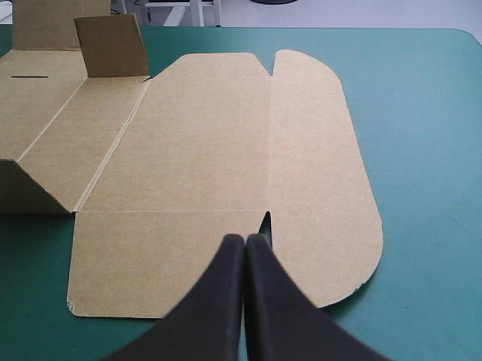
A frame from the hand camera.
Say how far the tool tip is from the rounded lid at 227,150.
~30.7cm

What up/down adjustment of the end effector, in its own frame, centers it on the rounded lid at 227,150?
6.4cm down

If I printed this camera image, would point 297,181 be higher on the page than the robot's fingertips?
yes

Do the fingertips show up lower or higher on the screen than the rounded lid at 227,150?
lower

